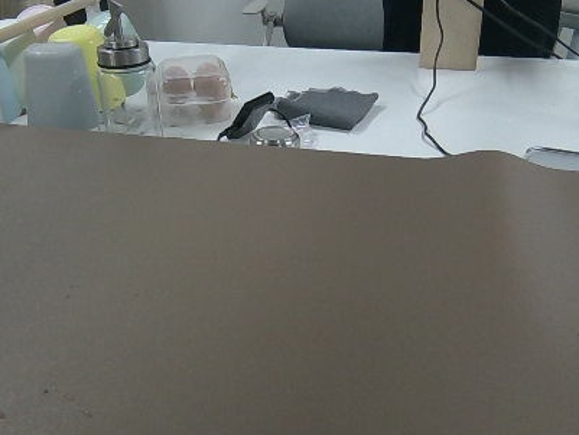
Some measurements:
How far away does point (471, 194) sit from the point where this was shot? Looks like 50.2 cm.
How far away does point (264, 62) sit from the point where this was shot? Looks like 116.7 cm.
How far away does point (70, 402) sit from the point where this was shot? Looks like 32.6 cm.
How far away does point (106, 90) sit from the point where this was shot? Looks like 67.1 cm.
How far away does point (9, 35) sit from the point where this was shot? Looks like 70.6 cm.
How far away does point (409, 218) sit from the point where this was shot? Looks like 47.4 cm.
